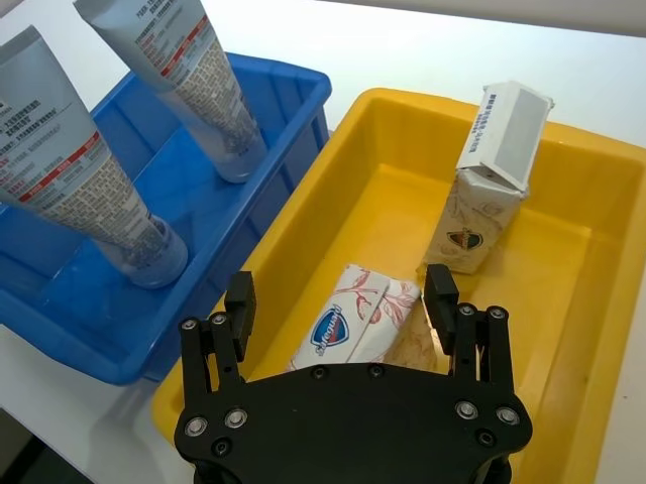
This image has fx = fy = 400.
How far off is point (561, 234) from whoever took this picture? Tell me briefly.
Roughly 26.7 cm from the viewpoint.
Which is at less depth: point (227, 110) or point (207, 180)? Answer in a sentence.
Point (227, 110) is in front.
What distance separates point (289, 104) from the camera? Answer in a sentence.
I'd estimate 31.7 cm.
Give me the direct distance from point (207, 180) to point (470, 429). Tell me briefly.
Just about 30.8 cm.
